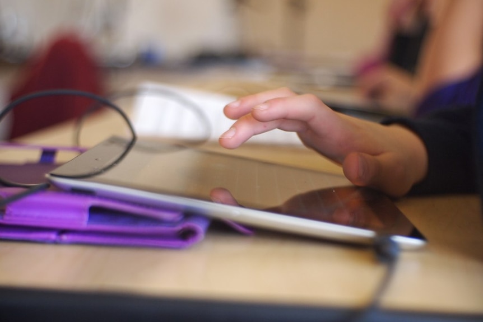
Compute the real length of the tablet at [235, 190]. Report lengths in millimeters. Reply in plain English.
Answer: Roughly 230 mm at its longest.
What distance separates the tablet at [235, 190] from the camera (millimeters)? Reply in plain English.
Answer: About 435 mm from the camera.
